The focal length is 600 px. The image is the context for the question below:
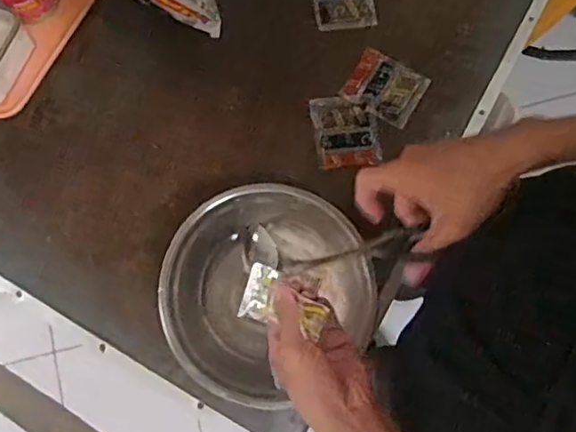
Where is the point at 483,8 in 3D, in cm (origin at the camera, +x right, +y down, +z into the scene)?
(23.9, -25.8, 73.4)

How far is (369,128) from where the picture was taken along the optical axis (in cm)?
70.1

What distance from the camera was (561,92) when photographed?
160.7 centimetres

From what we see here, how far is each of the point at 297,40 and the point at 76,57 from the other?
271 millimetres

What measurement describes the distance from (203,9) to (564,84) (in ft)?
4.099

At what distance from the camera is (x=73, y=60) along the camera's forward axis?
69.7cm

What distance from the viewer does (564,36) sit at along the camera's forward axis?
5.111ft

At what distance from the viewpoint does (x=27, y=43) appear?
68.6cm

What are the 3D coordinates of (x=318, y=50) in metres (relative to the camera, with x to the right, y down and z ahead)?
(0.037, -0.206, 0.724)

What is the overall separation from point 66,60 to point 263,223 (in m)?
0.311

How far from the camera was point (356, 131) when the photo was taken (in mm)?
698

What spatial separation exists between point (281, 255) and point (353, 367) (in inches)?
7.03

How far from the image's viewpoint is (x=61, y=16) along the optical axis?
701 millimetres

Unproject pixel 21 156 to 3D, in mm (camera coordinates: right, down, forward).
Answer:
(-310, -71, 670)

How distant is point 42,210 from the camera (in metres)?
0.664

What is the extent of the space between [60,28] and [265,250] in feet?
1.205

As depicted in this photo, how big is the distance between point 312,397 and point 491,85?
44.0 cm

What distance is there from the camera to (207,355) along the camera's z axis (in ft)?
1.989
